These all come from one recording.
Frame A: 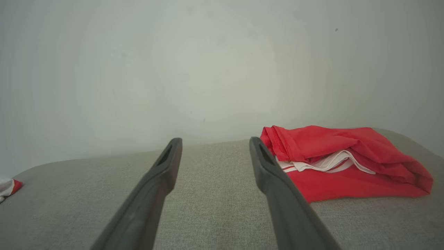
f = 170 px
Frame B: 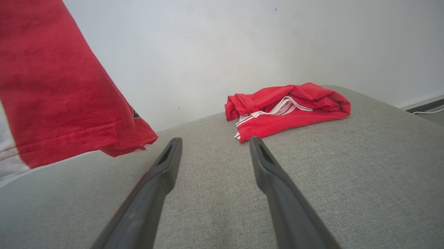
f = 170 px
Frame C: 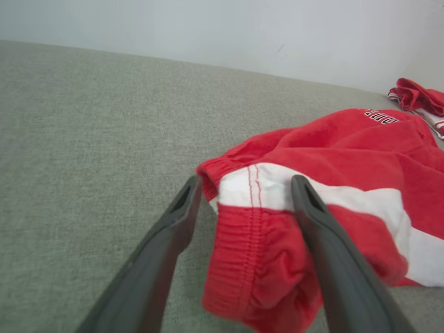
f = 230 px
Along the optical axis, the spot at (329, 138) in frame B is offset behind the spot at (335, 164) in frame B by 4.0 centimetres.
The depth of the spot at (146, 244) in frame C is 7.0 centimetres.
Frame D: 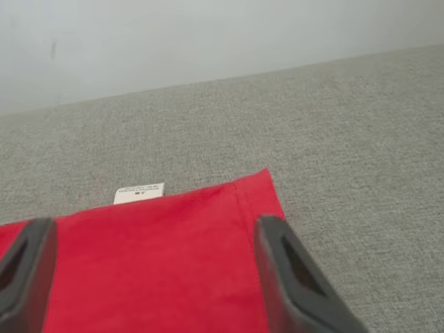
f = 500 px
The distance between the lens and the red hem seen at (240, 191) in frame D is 23.5 centimetres.
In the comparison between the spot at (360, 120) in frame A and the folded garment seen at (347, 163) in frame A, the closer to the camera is the folded garment seen at (347, 163) in frame A.
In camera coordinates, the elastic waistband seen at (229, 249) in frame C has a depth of 8.6 centimetres.
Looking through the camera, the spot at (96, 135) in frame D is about 31.7 centimetres away.
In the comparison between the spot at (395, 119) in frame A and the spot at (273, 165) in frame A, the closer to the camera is the spot at (273, 165) in frame A.
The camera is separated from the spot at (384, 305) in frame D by 18.8 centimetres.
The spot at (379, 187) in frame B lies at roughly 16.7 centimetres from the camera.
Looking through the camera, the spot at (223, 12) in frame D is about 51.4 centimetres away.
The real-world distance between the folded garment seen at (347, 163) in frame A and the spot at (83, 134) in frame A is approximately 76.0 centimetres.
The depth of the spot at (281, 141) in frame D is 28.9 centimetres.
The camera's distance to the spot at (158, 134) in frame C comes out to 18.0 centimetres.
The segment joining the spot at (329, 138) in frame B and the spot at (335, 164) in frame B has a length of 5.5 centimetres.
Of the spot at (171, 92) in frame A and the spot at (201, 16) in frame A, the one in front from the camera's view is the spot at (201, 16) in frame A.
